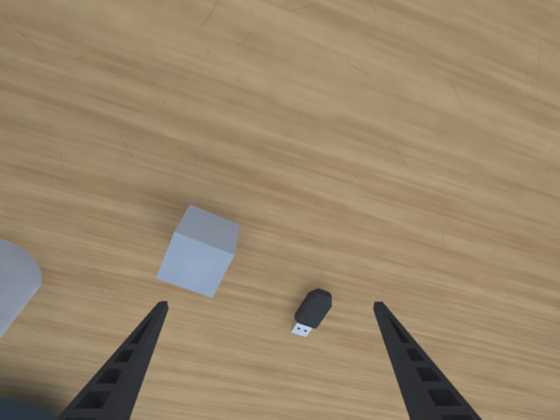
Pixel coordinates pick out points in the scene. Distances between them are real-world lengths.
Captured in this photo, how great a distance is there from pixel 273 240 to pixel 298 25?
0.380ft

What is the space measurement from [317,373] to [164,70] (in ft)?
0.781

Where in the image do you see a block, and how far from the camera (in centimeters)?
(199,251), 16.0 centimeters

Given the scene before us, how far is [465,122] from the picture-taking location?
0.164m

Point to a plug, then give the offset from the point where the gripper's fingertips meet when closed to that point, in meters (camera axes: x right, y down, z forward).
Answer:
[311, 311], offset (0.025, 0.027, 0.074)

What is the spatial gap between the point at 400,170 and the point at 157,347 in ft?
0.697

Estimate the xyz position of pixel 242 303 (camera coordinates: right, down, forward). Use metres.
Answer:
(-0.026, 0.065, 0.217)

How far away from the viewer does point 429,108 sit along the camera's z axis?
161 mm

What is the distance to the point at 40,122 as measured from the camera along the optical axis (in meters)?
0.161

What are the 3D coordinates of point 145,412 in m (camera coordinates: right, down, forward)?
(-0.116, 0.175, 0.271)

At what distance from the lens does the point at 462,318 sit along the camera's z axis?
227mm

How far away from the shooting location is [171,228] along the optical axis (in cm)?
19.0

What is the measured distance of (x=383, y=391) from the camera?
0.862 ft

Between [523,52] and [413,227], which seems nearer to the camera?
[523,52]

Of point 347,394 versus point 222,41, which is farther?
point 347,394

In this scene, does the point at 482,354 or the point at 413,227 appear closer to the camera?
the point at 413,227

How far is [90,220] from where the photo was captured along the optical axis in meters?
0.187

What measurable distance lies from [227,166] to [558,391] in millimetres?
333

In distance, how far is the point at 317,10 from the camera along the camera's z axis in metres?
0.141
